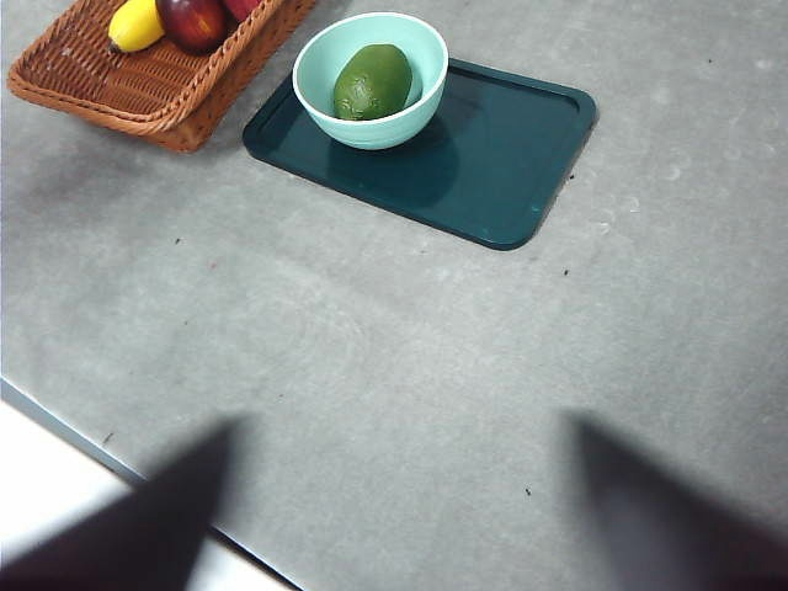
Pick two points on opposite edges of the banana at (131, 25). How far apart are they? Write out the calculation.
Actual size ≈ 4.7 cm
Edges: (109, 30), (159, 20)
Apparent size = √((159 − 109)² + (30 − 20)²) = 51 px
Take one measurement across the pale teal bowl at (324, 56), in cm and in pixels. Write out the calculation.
Actual size ≈ 12.0 cm
Edges: (296, 64), (441, 93)
Apparent size = √((441 − 296)² + (93 − 64)²) = 148 px
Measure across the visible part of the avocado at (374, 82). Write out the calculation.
Actual size ≈ 6.2 cm
Edges: (336, 82), (411, 82)
Apparent size = 411 − 336 = 75 px
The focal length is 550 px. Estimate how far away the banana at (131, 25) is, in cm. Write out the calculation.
Depth = focal length × actual size / apparent size = 550 × 4.7 / 51 = 50.7 cm
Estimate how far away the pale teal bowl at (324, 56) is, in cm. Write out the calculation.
Depth = focal length × actual size / apparent size = 550 × 12.0 / 148 = 44.6 cm
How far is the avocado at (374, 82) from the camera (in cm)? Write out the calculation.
Depth = focal length × actual size / apparent size = 550 × 6.2 / 75 = 45.5 cm
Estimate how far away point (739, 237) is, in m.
0.39
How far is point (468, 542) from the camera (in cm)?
31.6
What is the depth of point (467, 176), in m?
0.44
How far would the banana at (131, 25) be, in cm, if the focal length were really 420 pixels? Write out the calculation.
Depth = focal length × actual size / apparent size = 420 × 4.7 / 51 = 38.7 cm
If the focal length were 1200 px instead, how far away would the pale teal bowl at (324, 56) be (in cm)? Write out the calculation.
Depth = focal length × actual size / apparent size = 1200 × 12.0 / 148 = 97.3 cm
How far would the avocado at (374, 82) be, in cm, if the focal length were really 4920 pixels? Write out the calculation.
Depth = focal length × actual size / apparent size = 4920 × 6.2 / 75 = 406.7 cm
